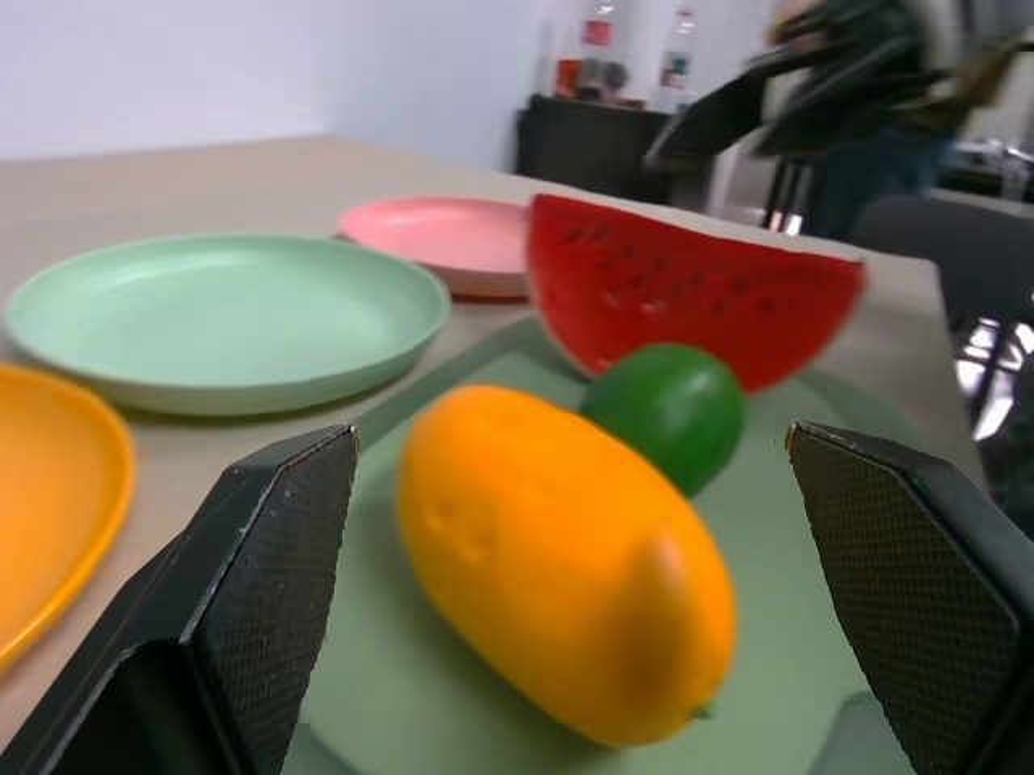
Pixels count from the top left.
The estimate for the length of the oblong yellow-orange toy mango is 3.7 inches.
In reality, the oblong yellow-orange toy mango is 2.2 inches wide.
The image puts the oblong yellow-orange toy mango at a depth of 4.9 inches.
